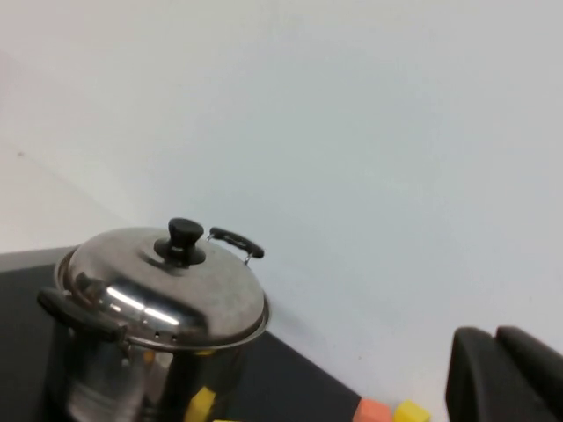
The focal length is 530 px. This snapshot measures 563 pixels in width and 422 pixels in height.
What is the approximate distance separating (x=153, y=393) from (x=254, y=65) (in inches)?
19.54

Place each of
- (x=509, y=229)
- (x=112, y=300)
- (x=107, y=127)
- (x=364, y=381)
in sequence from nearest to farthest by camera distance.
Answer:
1. (x=112, y=300)
2. (x=509, y=229)
3. (x=364, y=381)
4. (x=107, y=127)

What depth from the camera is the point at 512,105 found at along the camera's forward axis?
588mm

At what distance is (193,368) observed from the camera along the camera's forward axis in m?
0.497

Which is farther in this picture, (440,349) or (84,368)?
(440,349)

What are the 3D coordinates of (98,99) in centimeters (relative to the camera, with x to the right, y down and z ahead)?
(-34.6, -23.4, 102.2)

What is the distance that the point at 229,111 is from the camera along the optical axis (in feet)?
2.728

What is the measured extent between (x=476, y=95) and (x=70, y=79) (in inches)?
31.27

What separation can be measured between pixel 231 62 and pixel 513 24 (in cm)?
40.3

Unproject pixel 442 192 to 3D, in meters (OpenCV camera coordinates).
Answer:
(0.196, -0.037, 0.647)

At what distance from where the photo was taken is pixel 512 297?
2.014ft

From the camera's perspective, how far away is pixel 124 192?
1011 millimetres

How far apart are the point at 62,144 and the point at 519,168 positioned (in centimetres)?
89.0

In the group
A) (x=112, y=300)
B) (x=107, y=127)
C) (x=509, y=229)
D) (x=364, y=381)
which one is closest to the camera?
(x=112, y=300)

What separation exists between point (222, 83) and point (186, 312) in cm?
45.1

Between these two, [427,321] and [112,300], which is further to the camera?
[427,321]

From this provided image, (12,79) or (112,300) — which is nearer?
(112,300)

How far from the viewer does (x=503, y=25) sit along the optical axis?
0.585 m

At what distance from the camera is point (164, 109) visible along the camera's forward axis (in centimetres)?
91.8

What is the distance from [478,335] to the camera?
0.358 feet

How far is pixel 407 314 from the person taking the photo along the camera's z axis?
697 mm

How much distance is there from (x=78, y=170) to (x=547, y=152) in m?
0.866

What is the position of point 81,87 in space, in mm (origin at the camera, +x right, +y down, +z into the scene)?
(-386, -263, 1047)
